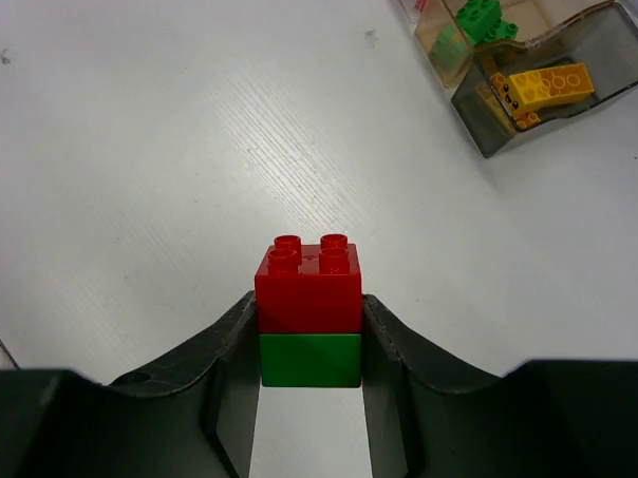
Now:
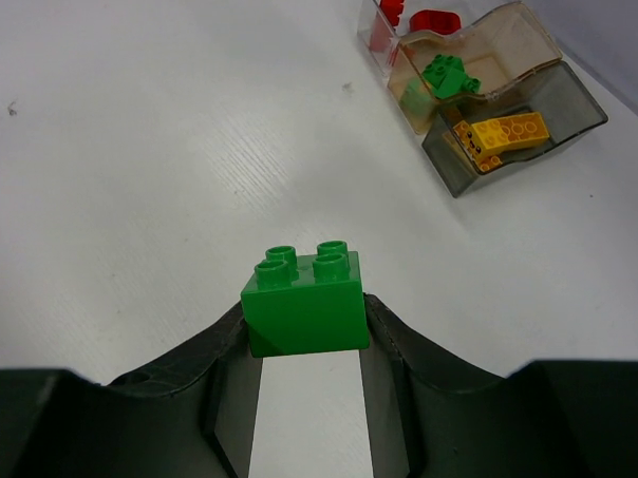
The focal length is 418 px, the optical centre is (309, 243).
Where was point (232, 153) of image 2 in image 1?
[245, 107]
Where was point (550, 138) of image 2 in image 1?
[594, 93]
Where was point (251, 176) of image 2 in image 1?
[266, 133]
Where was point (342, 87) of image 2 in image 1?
[365, 34]
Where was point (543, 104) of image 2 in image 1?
[589, 55]
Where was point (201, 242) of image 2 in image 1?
[212, 203]
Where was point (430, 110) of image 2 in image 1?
[463, 60]
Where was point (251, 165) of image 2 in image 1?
[266, 120]
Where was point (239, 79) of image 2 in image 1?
[251, 25]
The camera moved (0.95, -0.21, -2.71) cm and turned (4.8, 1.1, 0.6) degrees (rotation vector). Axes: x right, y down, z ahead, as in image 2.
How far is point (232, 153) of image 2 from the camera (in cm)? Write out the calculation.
In image 1: (245, 107)
Lens distortion: small
With the camera's turn undone = (245, 107) rotated by (-4.8, -1.1, -0.6) degrees = (237, 145)
Disparity in y = 145 - 153 = -8 px, too small to triangulate
Depth by eye ≈ 43.2 cm
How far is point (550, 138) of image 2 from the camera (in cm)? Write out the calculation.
In image 1: (594, 93)
Lens distortion: small
With the camera's turn undone = (594, 93) rotated by (-4.8, -1.1, -0.6) degrees = (574, 130)
Disparity in x = 574 - 550 = 24 px
Pixels from centre = 574 - 309 = 265 px
Depth = (focal length · move right - pixels from centre · move ahead) / disparity = (418 · 0.95 - 265 · (-2.71)) / 24 = (397.1 - (-718.15)) / 24 = 1115.25 / 24 = 46.5 cm
